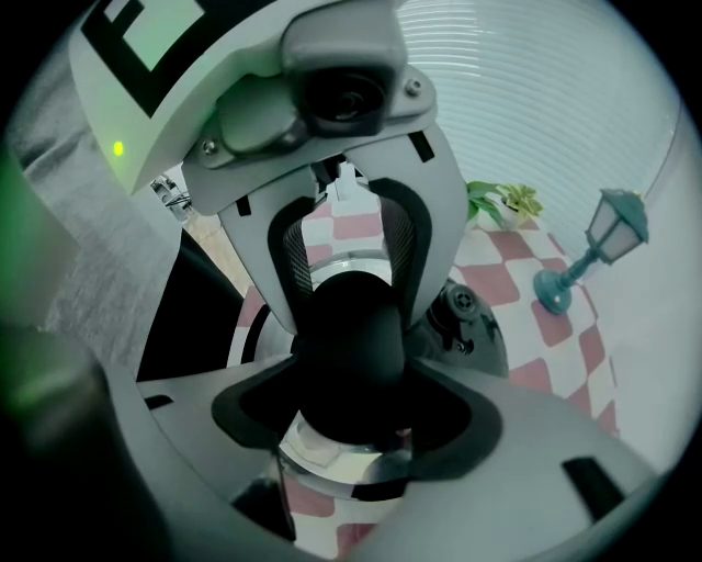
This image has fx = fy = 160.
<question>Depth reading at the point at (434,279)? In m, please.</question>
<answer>Its depth is about 0.081 m.</answer>
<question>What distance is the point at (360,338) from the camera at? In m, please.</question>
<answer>0.101 m, roughly.</answer>
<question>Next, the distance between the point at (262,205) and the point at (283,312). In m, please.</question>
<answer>Around 0.060 m.</answer>
